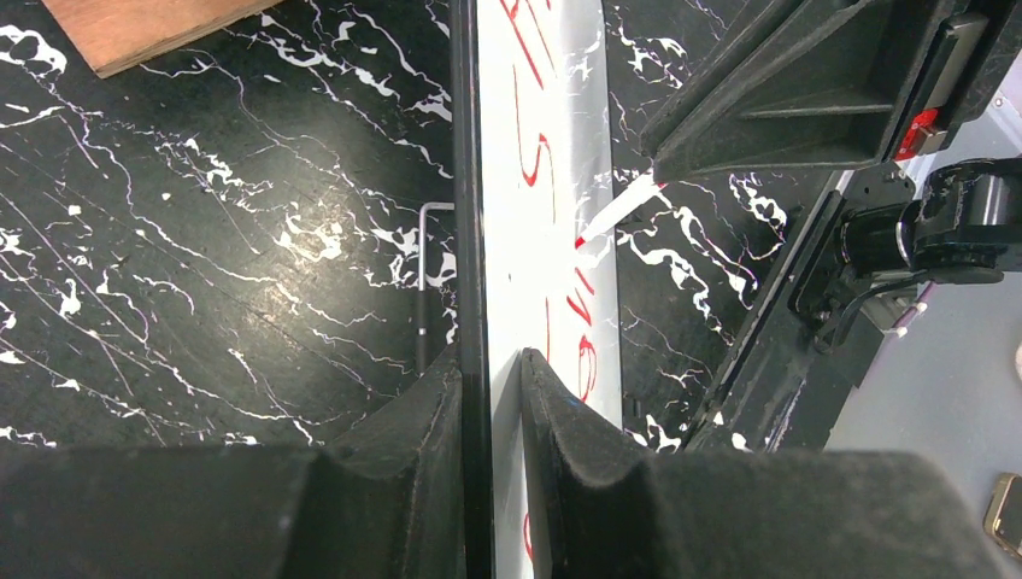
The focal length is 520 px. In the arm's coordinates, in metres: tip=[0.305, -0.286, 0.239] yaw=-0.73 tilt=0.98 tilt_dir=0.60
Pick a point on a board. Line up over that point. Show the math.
Board: at (122, 30)
Where the gripper would land: (389, 338)
Offset right in the image ≈ -0.160 m
Offset up in the image ≈ 0.182 m
Image right, in the arm's axes = (cos(yaw), sin(yaw)) = (cos(-0.73), sin(-0.73)) = (0.745, -0.667)
Image up, in the arm's axes = (-sin(yaw), cos(yaw)) = (0.667, 0.745)
Move = offset right × image right + offset up × image up = -0.160 × (0.745, -0.667) + 0.182 × (0.667, 0.745) = (0.002, 0.242) m
Target = tip + move = (0.305, -0.286) + (0.002, 0.242) = (0.307, -0.044) m
Length of the move = √(0.002² + 0.242²) = 0.242 m
Already lined up (within 0.02 m)? 0.242 ≥ 0.02, so no
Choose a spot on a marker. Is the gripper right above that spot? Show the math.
Marker: at (644, 187)
Where the gripper would land: (389, 338)
Offset right in the image ≈ 0.079 m
Offset up in the image ≈ 0.066 m
Image right, in the arm's axes = (cos(yaw), sin(yaw)) = (cos(-0.73), sin(-0.73)) = (0.745, -0.667)
Image up, in the arm's axes = (-sin(yaw), cos(yaw)) = (0.667, 0.745)
Move = offset right × image right + offset up × image up = 0.079 × (0.745, -0.667) + 0.066 × (0.667, 0.745) = (0.103, -0.004) m
Target = tip + move = (0.305, -0.286) + (0.103, -0.004) = (0.408, -0.290) m
Length of the move = √(0.103² + (-0.004)²) = 0.103 m
Lined up (within 0.02 m)? 0.103 ≥ 0.02, so no
